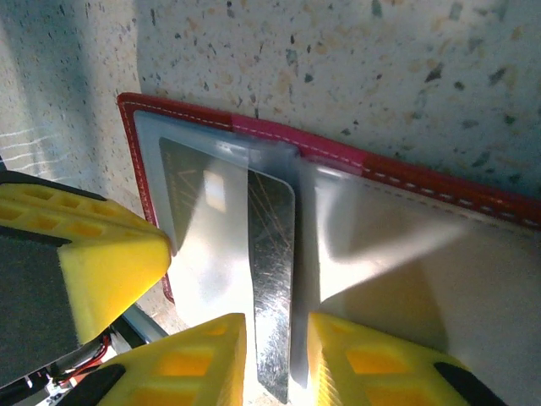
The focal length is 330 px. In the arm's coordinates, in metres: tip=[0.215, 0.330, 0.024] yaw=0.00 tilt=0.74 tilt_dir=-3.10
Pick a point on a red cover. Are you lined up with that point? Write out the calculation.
Red cover: pixel (505, 206)
Going straight down, the gripper lands at: (287, 319)
Gap right in the image ~ 0.041 m
Gap up in the image ~ 0.049 m
Image right, in the arm's axes = (cos(yaw), sin(yaw)) = (cos(0.00), sin(0.00)) = (1.000, 0.000)
Image up, in the arm's axes = (-sin(yaw), cos(yaw)) = (0.000, 1.000)
Move = gap right * image right + gap up * image up = 0.041 * (1.000, 0.000) + 0.049 * (0.000, 1.000) = (0.041, 0.049) m
Target = tip + move = (0.215, 0.330) + (0.041, 0.049) = (0.256, 0.379) m
Length of the move = sqrt(0.041**2 + 0.049**2) = 0.064 m
Lined up (within 0.02 m)? 0.064 >= 0.02, so no
